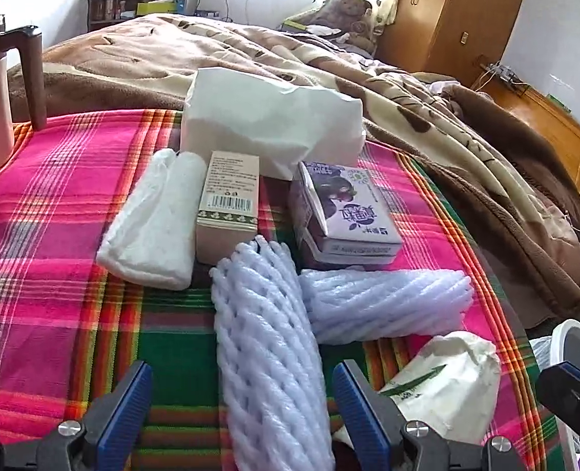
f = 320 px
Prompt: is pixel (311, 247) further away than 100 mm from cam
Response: yep

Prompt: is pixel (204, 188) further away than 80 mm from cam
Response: yep

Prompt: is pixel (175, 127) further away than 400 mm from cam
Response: nope

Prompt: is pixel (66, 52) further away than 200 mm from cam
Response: yep

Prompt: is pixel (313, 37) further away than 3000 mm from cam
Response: nope

